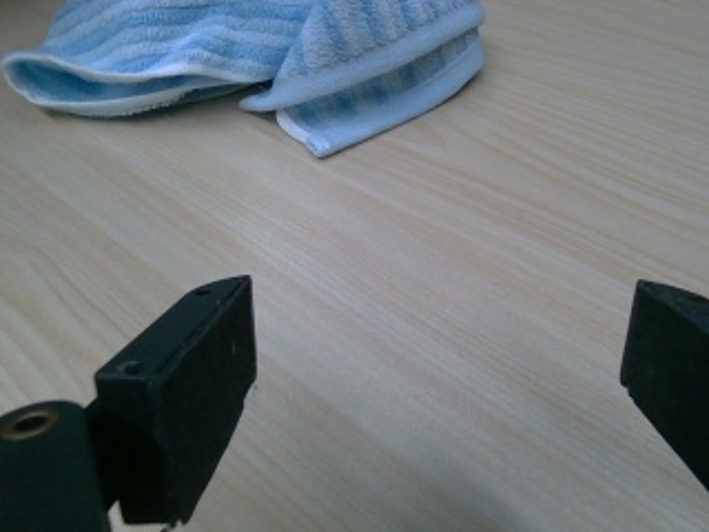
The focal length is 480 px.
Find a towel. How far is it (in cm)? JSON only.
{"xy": [255, 49], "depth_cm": 21.7}
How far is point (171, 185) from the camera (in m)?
0.20
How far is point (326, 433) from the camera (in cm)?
14.1
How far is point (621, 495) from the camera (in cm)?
13.3
